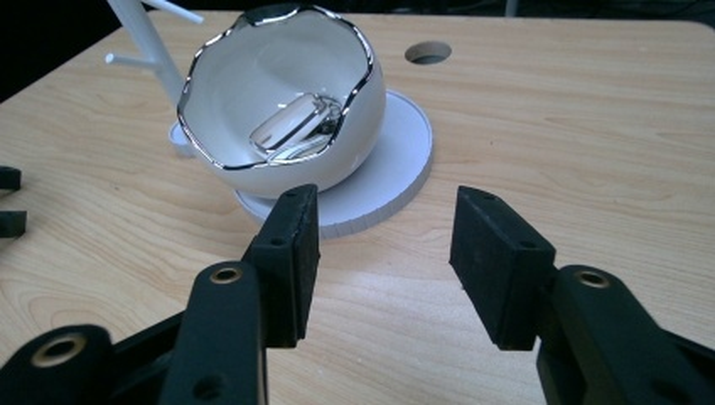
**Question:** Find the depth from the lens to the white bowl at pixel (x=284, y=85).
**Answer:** 30.0 centimetres

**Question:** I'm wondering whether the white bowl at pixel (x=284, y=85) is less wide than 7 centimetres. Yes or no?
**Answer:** no

